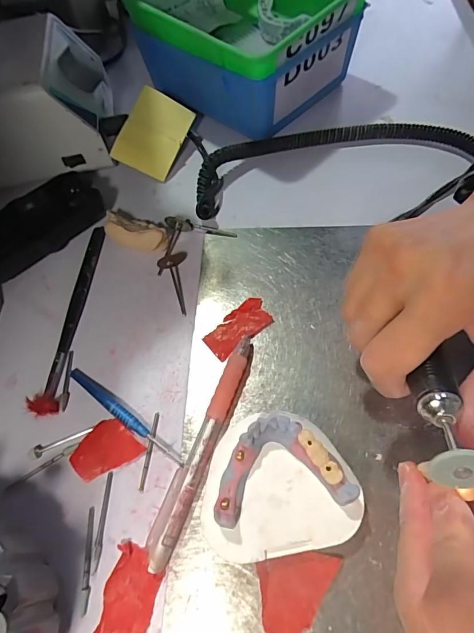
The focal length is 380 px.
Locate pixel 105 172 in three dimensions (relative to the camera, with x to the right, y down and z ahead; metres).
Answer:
(-0.118, -0.129, 0.345)

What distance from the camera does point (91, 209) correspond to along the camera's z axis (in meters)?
0.308

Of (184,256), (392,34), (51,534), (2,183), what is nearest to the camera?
(51,534)

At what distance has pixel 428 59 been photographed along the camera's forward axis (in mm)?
455

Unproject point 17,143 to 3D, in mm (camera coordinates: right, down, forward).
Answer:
(-183, -144, 320)

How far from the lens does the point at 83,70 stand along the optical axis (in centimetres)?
32.1

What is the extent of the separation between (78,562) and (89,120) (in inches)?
12.47

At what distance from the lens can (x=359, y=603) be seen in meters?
0.182

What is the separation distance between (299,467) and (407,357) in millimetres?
84

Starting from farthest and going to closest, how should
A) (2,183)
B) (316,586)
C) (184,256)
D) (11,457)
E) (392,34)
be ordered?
(392,34)
(2,183)
(184,256)
(11,457)
(316,586)

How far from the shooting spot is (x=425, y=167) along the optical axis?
32.6 cm

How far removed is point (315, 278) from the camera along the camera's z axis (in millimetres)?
275

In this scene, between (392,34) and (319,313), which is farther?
(392,34)

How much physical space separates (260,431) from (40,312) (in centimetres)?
18.6

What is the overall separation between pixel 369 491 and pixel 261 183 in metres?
0.247

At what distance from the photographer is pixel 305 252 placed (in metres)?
0.288

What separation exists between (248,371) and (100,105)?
10.90 inches

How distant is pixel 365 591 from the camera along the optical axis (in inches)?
7.22

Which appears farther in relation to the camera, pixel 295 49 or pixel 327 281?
pixel 295 49

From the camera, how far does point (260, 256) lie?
0.946 ft

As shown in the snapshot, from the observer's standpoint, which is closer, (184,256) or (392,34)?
(184,256)

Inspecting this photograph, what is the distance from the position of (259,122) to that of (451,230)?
217 millimetres

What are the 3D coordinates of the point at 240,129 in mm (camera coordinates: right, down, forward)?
(3, -169, 349)
